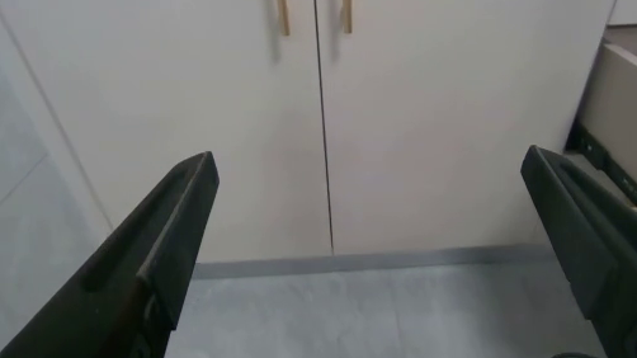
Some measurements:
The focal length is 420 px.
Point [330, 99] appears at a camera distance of 25.3 inches.
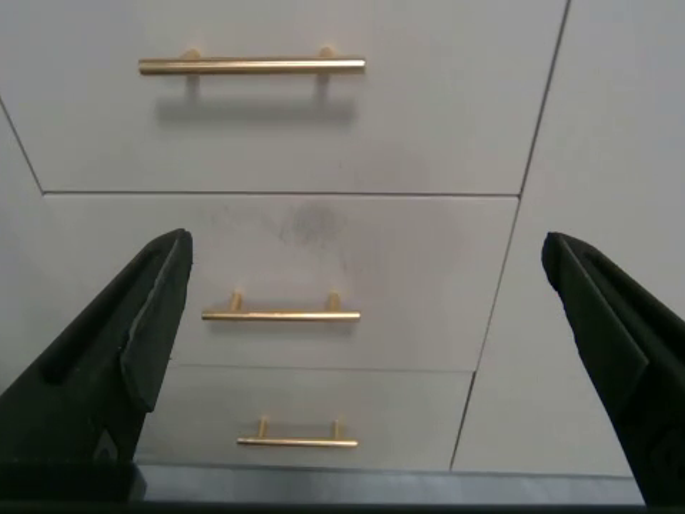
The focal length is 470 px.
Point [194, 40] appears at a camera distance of 12.8 inches.
